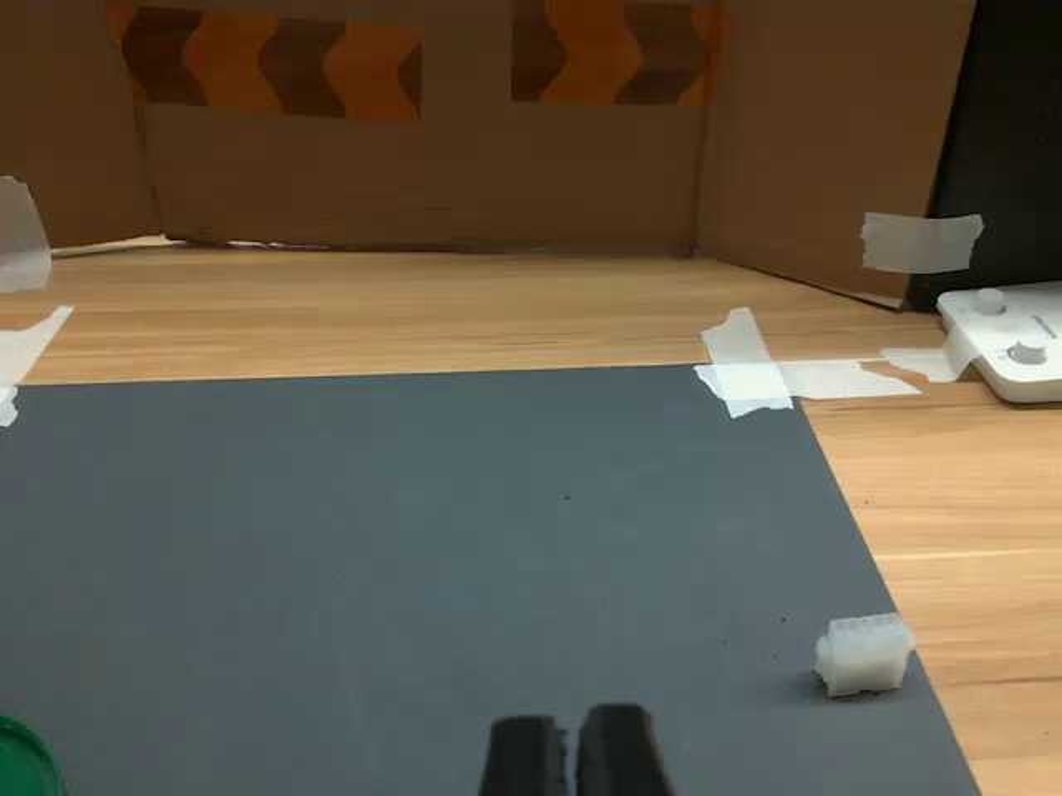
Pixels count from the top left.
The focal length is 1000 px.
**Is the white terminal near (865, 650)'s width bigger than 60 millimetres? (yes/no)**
No

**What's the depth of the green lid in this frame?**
306 millimetres

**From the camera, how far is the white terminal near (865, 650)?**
322 millimetres

